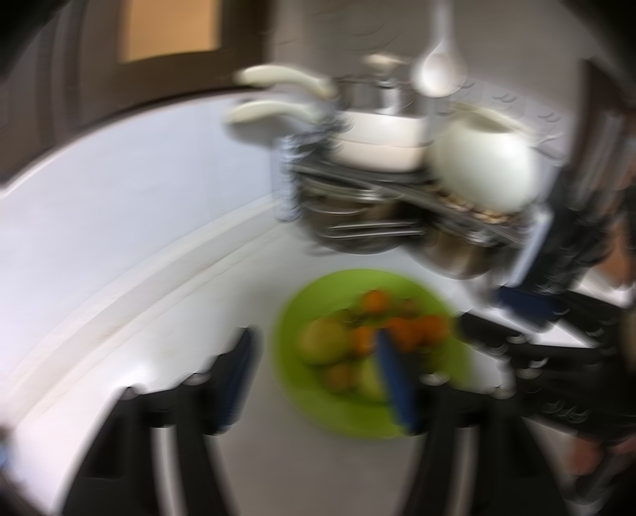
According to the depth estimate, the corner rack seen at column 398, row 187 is 0.298 metres from the camera.
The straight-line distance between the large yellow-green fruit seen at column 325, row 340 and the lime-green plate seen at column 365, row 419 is 0.084 metres.
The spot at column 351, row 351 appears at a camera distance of 0.235 metres.
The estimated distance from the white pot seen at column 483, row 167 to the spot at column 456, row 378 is 0.231 metres.
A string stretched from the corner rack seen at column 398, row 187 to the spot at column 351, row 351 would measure 0.215 metres.
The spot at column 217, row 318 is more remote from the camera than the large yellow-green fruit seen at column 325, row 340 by 0.068 metres.
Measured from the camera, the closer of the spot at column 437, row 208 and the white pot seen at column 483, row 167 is the white pot seen at column 483, row 167.
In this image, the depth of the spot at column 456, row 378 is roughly 0.206 metres.
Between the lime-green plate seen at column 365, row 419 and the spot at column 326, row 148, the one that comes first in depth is the lime-green plate seen at column 365, row 419.
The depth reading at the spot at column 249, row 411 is 0.202 metres.
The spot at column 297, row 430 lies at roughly 0.189 metres from the camera.
